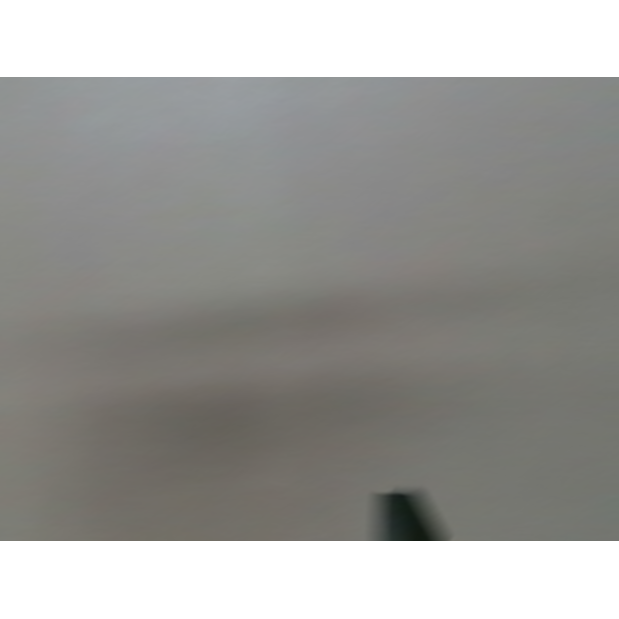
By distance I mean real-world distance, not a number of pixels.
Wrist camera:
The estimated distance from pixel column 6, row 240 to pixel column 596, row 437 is 482 mm.
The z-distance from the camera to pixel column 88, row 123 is 507 mm.
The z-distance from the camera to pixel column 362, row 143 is 528 mm.
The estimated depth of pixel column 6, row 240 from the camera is 520 mm.
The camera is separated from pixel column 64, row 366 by 544 mm.
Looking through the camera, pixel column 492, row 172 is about 540 mm away.
